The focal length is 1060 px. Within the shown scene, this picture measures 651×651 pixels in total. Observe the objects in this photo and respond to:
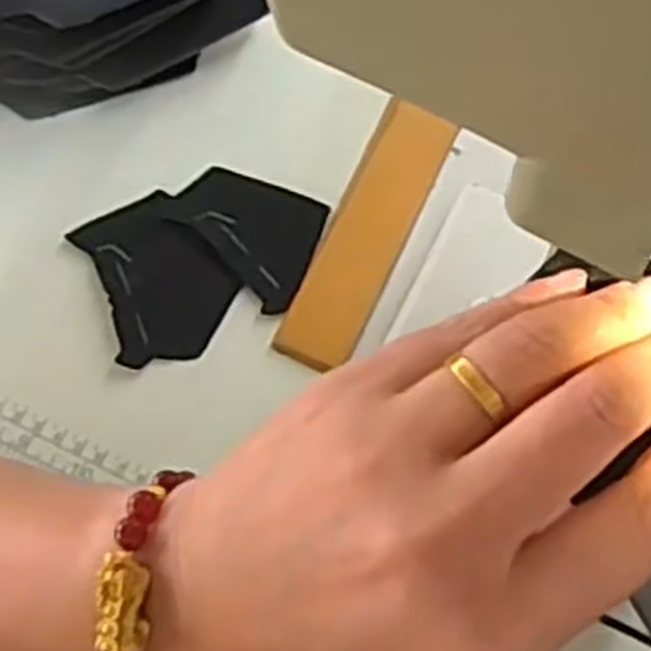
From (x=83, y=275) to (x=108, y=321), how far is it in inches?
1.00

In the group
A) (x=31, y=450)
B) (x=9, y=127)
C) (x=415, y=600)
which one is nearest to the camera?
(x=415, y=600)

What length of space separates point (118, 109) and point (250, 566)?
1.041ft

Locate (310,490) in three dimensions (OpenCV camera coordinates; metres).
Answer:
(-0.003, 0.035, 0.228)

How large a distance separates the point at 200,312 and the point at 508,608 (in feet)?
0.885

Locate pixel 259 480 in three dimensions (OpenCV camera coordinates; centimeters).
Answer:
(-1.5, 3.5, 24.1)

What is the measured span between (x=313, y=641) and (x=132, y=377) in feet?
0.798

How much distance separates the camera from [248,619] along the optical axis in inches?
9.43

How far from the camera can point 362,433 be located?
0.224 meters

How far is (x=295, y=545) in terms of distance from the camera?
0.229 m

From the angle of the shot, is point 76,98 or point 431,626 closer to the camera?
point 431,626

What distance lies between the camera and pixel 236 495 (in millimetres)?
246

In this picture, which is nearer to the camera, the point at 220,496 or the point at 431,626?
the point at 431,626

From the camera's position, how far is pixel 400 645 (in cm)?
21.9

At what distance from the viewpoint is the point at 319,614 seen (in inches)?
8.97

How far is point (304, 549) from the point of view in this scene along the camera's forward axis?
227mm

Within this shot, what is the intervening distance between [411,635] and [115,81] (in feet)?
1.117

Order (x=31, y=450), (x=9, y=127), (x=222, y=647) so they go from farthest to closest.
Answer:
(x=9, y=127), (x=31, y=450), (x=222, y=647)

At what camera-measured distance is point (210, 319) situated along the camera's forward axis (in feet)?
1.507

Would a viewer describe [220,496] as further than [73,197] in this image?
No

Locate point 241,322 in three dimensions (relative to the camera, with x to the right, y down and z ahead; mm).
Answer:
(-36, -1, 460)

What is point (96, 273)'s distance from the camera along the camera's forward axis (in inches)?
18.42
